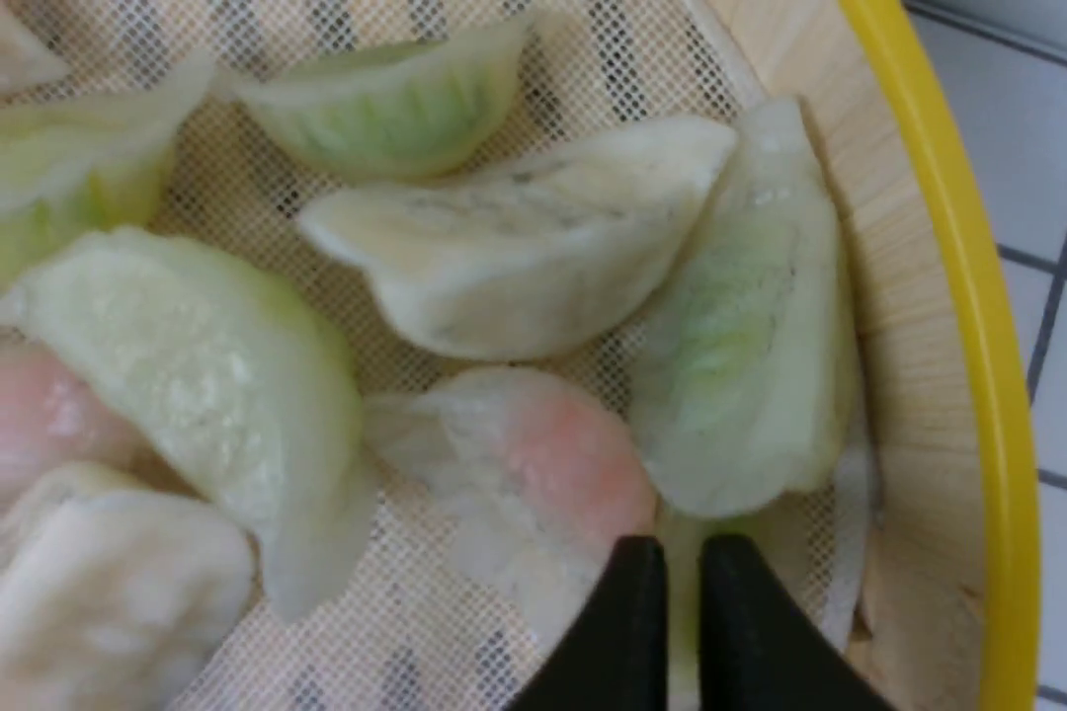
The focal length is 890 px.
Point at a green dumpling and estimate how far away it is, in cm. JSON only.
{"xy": [741, 347], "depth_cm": 11.9}
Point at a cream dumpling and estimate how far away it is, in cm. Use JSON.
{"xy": [523, 267], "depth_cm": 11.1}
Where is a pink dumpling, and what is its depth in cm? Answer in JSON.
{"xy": [554, 465], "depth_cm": 12.2}
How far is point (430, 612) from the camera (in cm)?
13.5
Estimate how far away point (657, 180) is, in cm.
12.1
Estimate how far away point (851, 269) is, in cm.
12.3
